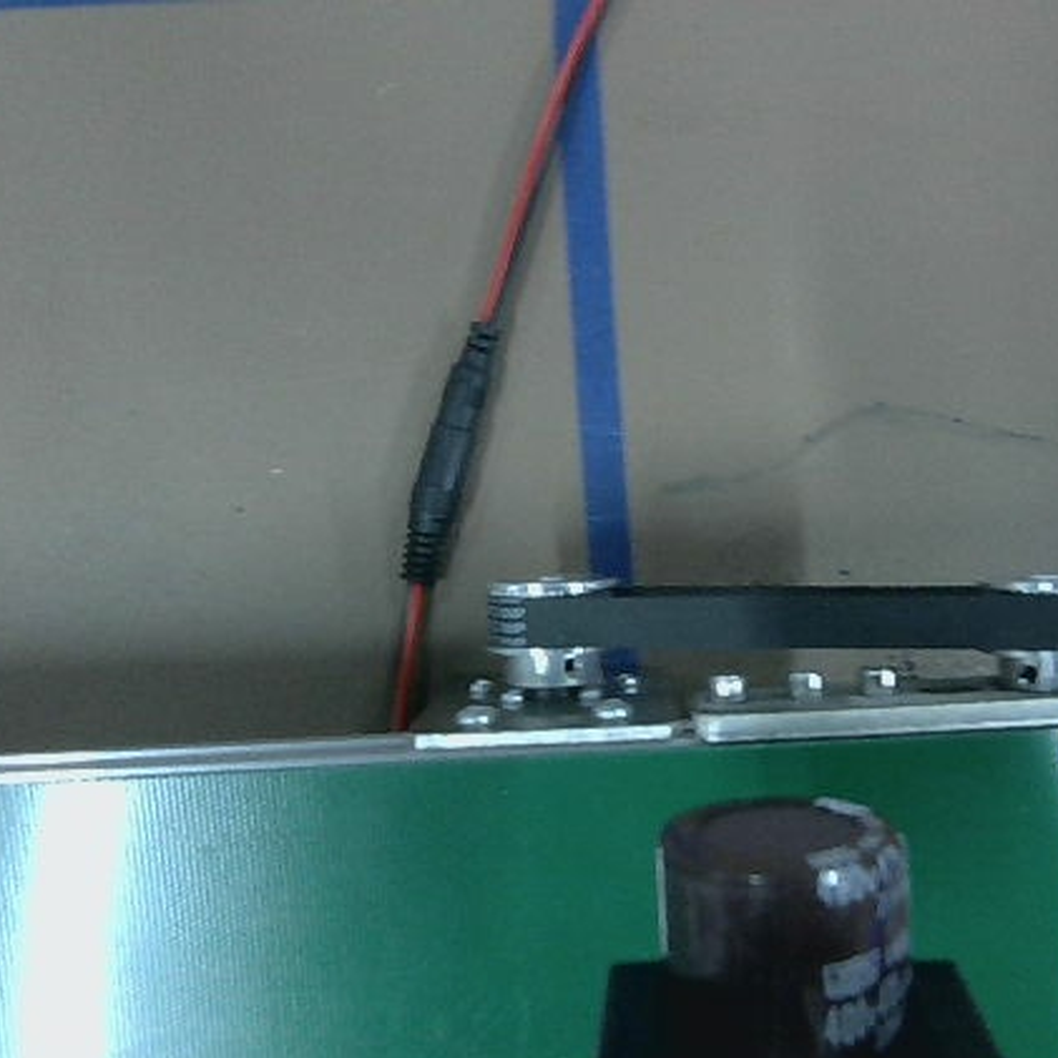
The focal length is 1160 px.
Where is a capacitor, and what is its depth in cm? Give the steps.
Pixel: (785, 893)
Endpoints: (668, 1007), (902, 1000)
Size in the image = sqrt((902 - 668)^2 + (1007 - 1000)^2) = 234 px
True size: about 2.8 cm
Depth = focal length * true size / size in the image = 1160 * 2.8 / 234 = 13.9 cm
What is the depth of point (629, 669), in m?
0.267
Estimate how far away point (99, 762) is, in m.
0.200
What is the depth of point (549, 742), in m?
0.204
